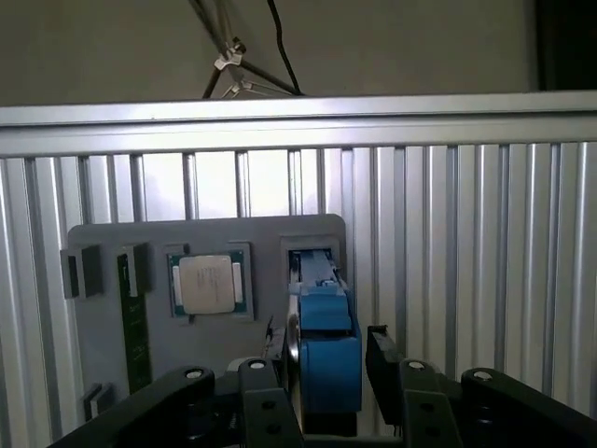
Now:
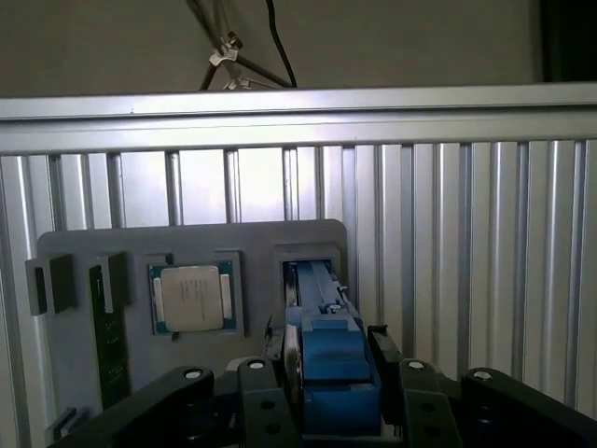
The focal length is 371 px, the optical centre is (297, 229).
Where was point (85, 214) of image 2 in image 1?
[110, 209]
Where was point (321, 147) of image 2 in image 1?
[322, 149]
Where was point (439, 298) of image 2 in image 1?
[429, 285]
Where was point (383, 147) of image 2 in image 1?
[378, 149]
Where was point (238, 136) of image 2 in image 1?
[248, 139]
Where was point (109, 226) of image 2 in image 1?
[132, 220]
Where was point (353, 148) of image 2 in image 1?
[351, 150]
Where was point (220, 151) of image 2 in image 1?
[232, 153]
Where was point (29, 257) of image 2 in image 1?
[60, 247]
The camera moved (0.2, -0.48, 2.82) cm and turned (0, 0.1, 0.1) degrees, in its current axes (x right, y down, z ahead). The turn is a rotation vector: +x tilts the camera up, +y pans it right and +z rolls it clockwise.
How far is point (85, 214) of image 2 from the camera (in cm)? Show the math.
Same point in image 1: (110, 209)
Lens distortion: small
Corrected for the turn = (110, 209) rotated by (0, -0.1, -0.1) degrees = (109, 209)
Shift in x = 109 − 85 = 24 px
Pixels from centre = 109 − 297 = -188 px
Depth = (focal length × move right − pixels from centre × move ahead) / shift = (371 × 0.2 − (-188) × 2.82) / 24 = (74.2 − (-530.16)) / 24 = 604.36 / 24 = 25.2 cm
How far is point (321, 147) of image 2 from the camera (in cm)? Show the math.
Same point in image 1: (322, 149)
Lens distortion: small
Corrected for the turn = (322, 149) rotated by (0, -0.1, -0.1) degrees = (321, 149)
Shift in y = 149 − 147 = 2 px, too small to triangulate
Depth ≈ 24.9 cm
